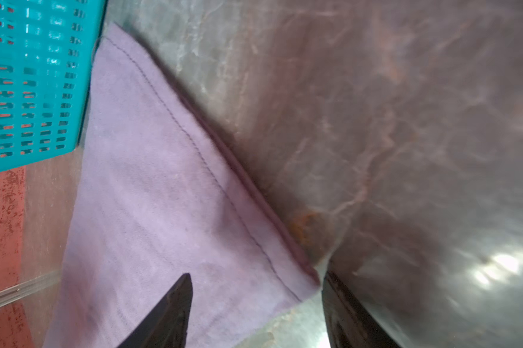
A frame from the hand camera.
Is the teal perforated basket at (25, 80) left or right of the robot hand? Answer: Left.
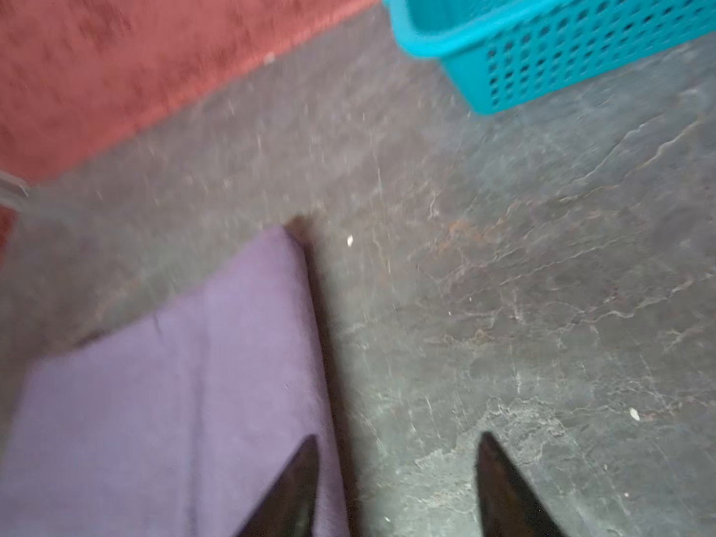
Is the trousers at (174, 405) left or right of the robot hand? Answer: Left.
